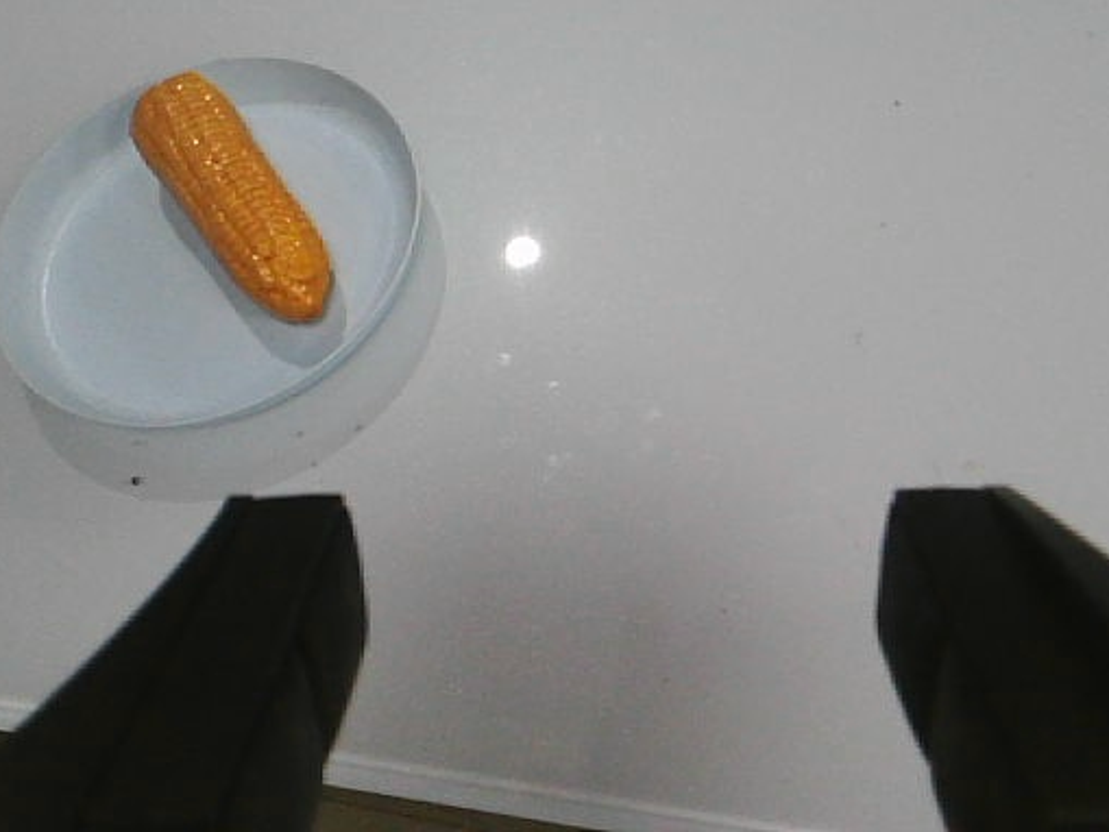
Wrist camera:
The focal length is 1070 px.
Suppose a fan blew on the corn from the side that faces away from the centre of the picture. Which way would it get pushed, right or left?
Options: right | left
right
Using clock directions with 12 straight ahead, is the corn nearer 9 o'clock or 3 o'clock for someone behind the camera facing the same way?
Options: 3 o'clock | 9 o'clock
9 o'clock
